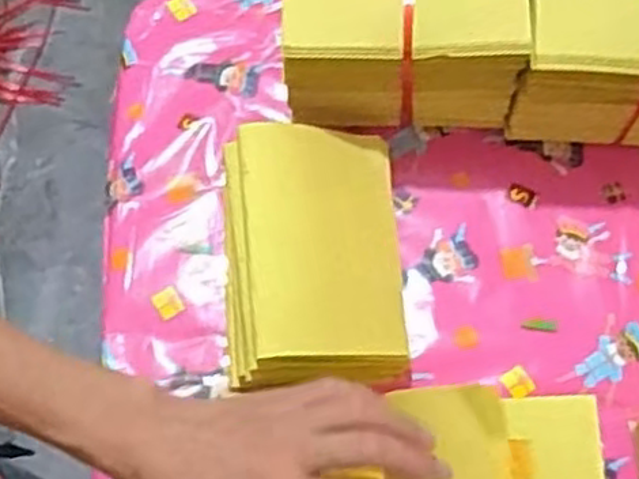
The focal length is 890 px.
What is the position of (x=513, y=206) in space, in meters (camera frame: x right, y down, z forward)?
(0.145, -0.025, 0.666)

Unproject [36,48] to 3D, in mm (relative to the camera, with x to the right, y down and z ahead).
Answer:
(-493, -331, 1569)

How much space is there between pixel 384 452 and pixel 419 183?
11.52 inches

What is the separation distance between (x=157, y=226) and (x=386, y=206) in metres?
0.17

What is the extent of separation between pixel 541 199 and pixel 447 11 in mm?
172

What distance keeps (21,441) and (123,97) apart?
0.28 metres

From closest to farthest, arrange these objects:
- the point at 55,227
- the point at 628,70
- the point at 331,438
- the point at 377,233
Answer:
the point at 331,438 < the point at 628,70 < the point at 377,233 < the point at 55,227

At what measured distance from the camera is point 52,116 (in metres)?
1.53

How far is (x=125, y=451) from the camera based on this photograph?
0.43m

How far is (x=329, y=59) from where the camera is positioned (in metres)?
0.57

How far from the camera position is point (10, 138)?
1513 mm

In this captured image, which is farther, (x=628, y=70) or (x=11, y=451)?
(x=11, y=451)

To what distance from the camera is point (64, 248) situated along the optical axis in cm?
147.3

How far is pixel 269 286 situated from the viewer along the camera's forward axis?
57.0cm

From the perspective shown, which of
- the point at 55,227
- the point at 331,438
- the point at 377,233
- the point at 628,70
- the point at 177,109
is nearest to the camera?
the point at 331,438

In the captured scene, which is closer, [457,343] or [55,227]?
[457,343]

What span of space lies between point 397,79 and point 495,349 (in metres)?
0.20

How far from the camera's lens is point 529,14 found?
22.47 inches

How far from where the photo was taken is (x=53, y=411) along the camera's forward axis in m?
0.42

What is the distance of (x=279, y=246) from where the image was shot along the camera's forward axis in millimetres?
580

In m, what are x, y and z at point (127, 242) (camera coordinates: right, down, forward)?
(-0.143, 0.003, 0.665)

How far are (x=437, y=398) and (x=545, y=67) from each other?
0.749 feet

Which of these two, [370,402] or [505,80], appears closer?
[370,402]
